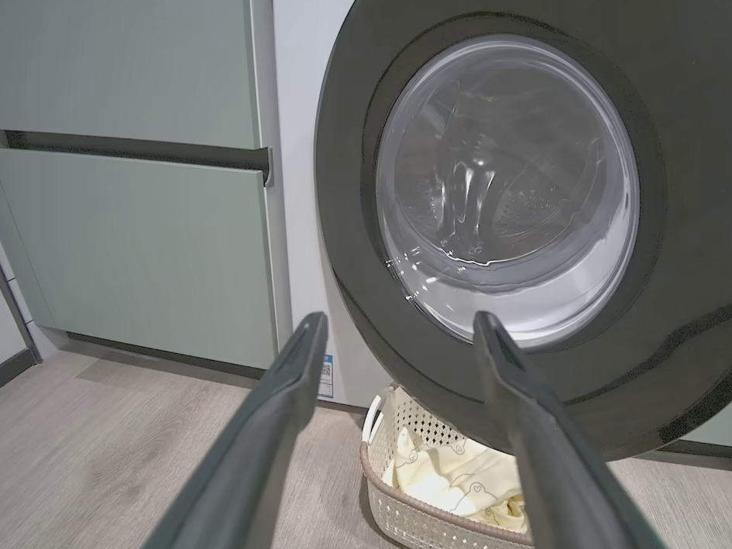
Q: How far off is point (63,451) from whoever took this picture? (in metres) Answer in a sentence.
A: The distance between the lens and point (63,451) is 0.717 metres.
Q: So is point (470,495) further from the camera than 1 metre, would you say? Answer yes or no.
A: no
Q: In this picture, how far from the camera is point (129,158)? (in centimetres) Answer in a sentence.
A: Seen from the camera, point (129,158) lies at a depth of 60.4 centimetres.
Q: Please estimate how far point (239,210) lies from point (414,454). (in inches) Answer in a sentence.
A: Between point (239,210) and point (414,454), the distance is 16.8 inches.
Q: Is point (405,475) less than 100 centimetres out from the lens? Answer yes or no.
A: yes
